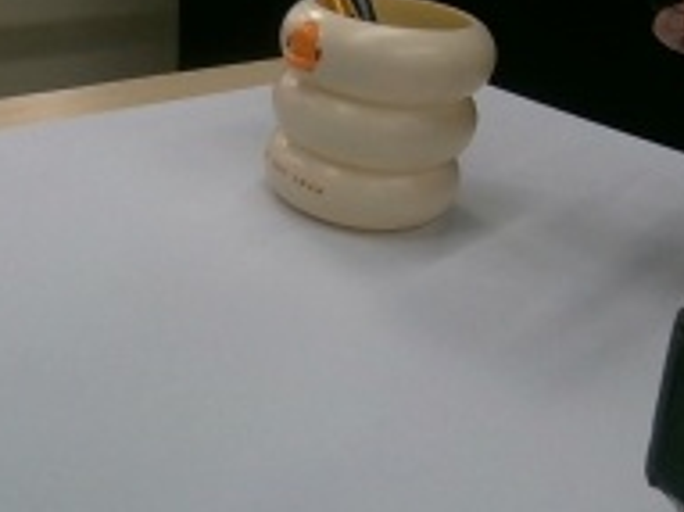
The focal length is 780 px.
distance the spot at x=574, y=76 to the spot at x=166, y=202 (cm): 80.7
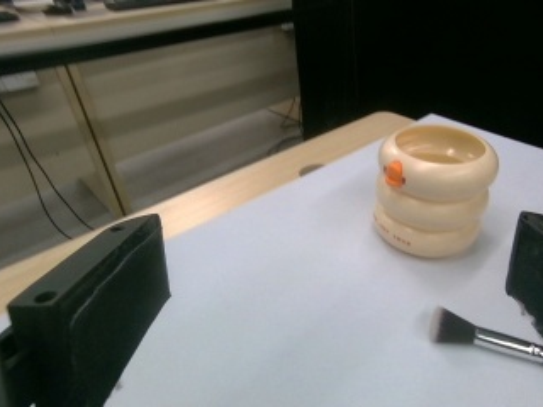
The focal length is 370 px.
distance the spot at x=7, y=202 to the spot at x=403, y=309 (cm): 139.4
